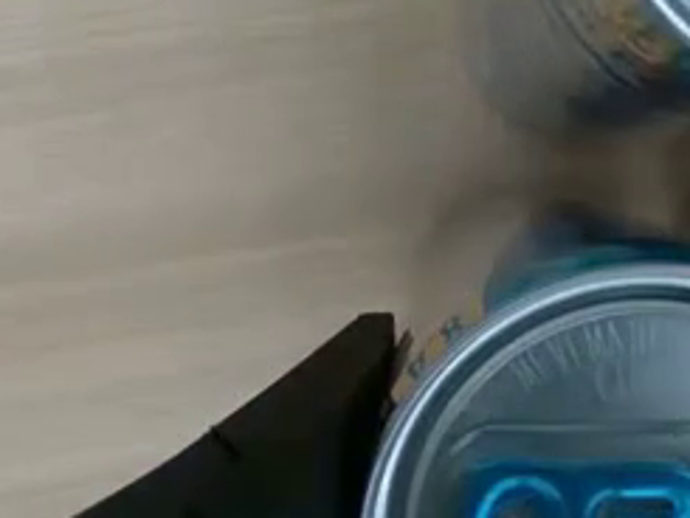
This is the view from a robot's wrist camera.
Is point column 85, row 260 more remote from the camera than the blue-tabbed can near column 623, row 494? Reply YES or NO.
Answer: YES.
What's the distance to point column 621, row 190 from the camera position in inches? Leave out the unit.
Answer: 8.2
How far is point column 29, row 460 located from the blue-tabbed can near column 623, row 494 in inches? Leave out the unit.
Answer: 6.8
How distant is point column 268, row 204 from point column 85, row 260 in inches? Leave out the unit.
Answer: 1.6
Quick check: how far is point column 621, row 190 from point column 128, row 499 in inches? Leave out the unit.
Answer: 6.4
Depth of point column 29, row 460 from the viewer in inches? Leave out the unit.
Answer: 8.7
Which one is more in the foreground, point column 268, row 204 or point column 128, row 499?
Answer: point column 128, row 499
